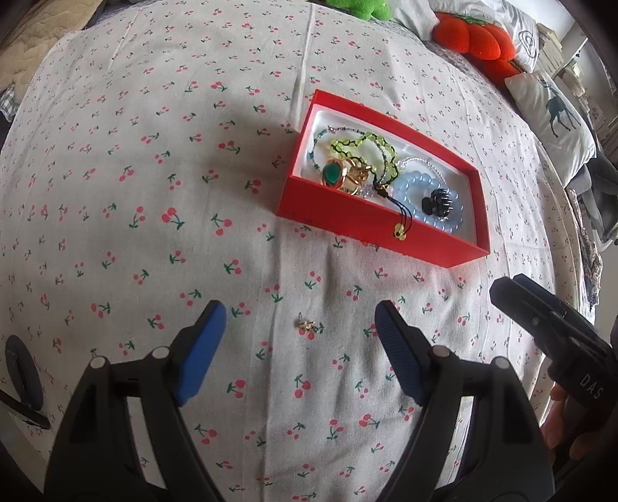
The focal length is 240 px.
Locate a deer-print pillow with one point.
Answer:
(552, 112)

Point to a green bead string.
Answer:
[363,142]

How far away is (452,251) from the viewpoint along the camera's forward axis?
6.75 inches

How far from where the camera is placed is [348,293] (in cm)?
17.4

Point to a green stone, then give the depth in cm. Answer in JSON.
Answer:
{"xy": [331, 173], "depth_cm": 14.7}

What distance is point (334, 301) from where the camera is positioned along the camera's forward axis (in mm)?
171

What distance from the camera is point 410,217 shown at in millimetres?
143

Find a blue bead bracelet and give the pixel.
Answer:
(415, 181)

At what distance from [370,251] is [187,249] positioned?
0.469ft

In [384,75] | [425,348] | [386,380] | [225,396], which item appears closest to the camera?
[425,348]

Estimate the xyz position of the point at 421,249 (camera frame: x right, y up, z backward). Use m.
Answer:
(0.103, -0.005, -0.182)

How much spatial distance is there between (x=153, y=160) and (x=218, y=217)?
0.081 m

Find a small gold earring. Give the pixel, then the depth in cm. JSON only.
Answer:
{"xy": [304, 325], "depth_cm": 16.1}

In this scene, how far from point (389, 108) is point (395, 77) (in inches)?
3.20

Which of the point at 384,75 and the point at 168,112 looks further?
the point at 384,75

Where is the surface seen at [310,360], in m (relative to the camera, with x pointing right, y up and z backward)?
(0.008, -0.082, -0.154)

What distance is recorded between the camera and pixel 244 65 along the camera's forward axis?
8.58 inches

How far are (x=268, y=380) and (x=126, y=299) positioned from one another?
0.114 meters

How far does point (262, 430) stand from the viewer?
0.125 meters

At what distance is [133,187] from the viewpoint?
0.153m

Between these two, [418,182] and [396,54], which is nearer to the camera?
[418,182]

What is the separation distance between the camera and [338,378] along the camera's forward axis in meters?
0.153

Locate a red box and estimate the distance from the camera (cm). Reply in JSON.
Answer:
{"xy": [347, 226], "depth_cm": 17.5}
